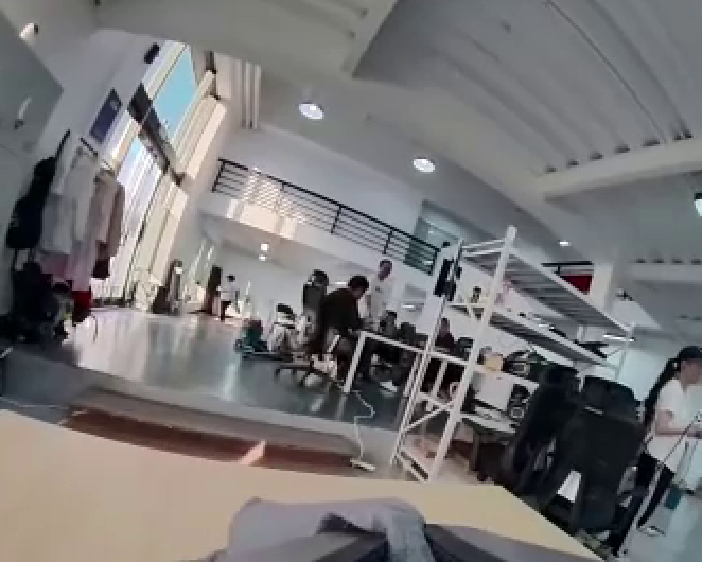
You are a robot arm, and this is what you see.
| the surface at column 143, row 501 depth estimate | 29 centimeters |
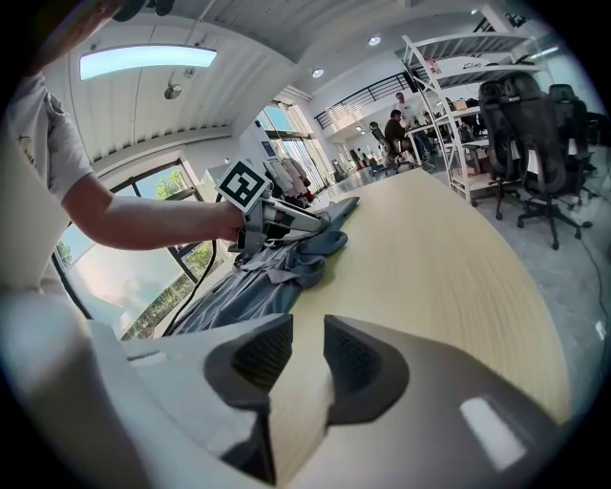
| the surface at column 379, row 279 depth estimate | 17 centimeters |
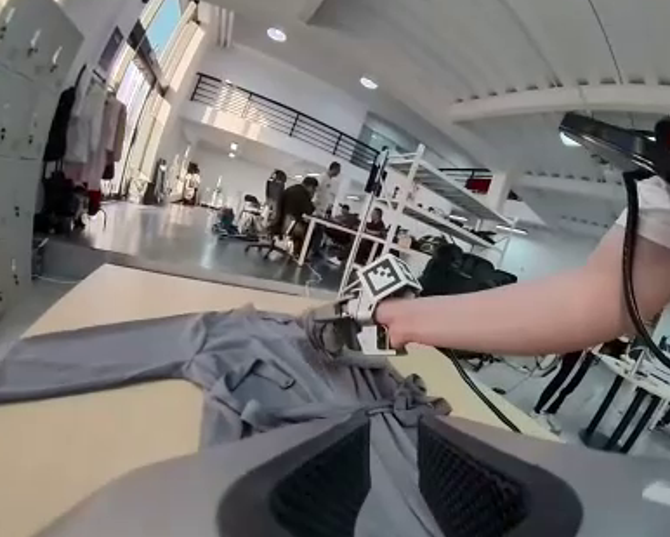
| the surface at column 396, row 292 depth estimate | 40 centimeters |
